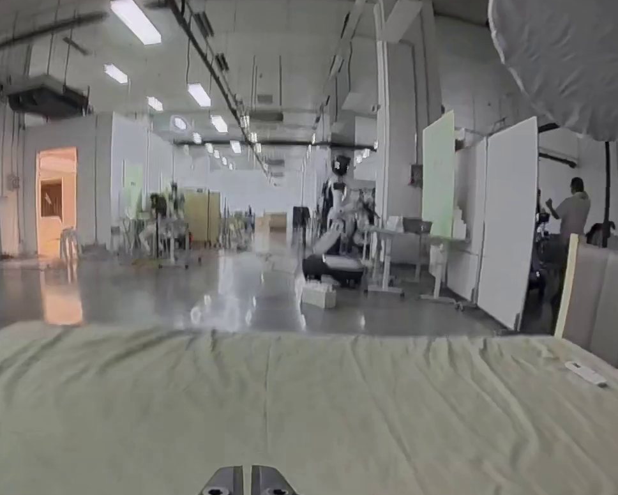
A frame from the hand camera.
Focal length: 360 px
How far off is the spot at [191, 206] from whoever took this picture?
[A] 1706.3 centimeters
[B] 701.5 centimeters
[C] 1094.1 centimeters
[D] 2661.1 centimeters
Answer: B
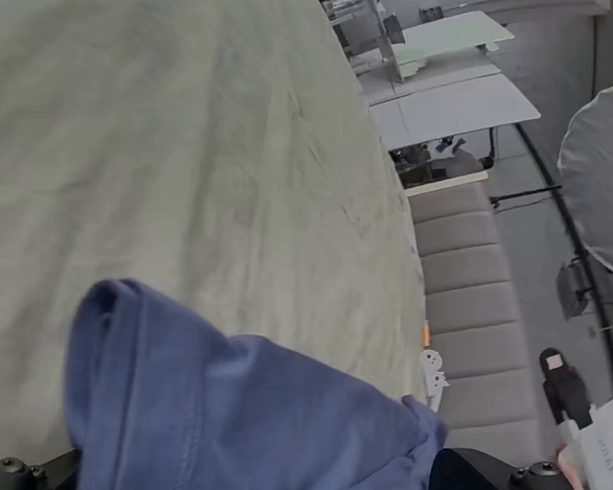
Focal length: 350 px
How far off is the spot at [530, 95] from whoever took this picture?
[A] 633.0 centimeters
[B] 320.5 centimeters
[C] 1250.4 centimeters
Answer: A
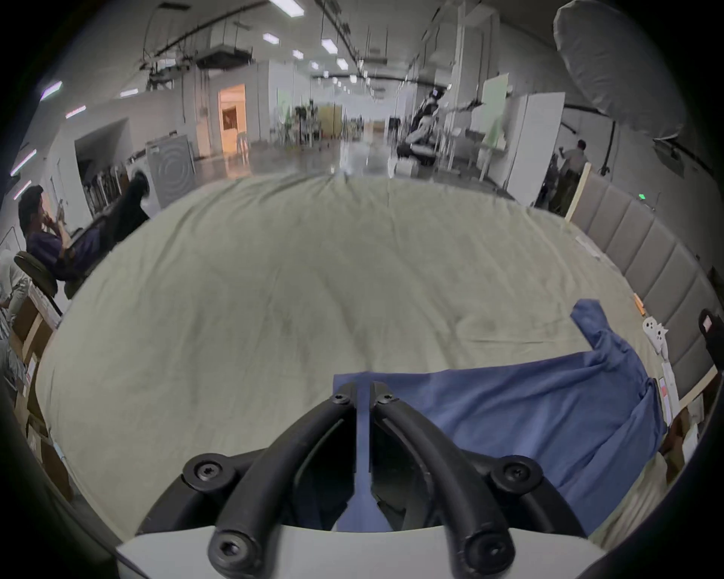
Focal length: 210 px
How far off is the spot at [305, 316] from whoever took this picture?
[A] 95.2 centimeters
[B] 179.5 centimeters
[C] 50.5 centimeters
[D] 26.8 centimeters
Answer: D
